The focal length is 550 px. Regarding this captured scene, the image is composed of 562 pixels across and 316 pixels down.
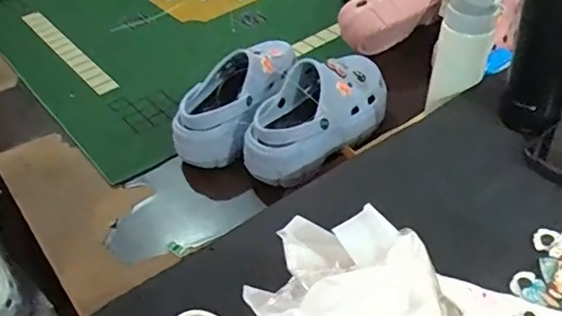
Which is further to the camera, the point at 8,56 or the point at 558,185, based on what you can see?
the point at 8,56

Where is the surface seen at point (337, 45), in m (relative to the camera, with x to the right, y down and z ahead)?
(0.107, -0.211, 1.029)

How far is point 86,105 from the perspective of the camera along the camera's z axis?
89.1cm

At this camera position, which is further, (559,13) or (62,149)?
(62,149)

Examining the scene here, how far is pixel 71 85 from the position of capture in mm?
908

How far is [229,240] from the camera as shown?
55.3 cm

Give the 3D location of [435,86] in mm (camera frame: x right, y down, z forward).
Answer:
(205, -95, 728)

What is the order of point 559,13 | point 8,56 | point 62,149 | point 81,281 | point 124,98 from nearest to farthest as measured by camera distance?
point 559,13, point 81,281, point 62,149, point 124,98, point 8,56

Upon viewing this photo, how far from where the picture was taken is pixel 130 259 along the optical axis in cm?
66.6

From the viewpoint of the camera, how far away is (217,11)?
3.816 feet

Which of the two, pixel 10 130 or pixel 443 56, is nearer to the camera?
pixel 443 56

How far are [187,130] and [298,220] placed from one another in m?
0.371

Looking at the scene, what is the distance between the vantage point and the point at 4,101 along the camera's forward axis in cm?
92.4

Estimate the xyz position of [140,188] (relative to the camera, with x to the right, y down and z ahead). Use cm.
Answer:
(-19.0, 4.2, 73.8)

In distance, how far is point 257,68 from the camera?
0.791 meters

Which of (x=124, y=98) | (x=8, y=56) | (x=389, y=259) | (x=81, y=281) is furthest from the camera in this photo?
(x=8, y=56)

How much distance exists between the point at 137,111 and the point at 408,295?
623 mm

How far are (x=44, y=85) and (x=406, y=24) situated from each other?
0.634 metres

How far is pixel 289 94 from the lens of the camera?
774mm

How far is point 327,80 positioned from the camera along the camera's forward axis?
75.7 centimetres

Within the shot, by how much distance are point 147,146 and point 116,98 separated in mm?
94

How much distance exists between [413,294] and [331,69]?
482mm

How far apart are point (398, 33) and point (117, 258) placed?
1.964 feet
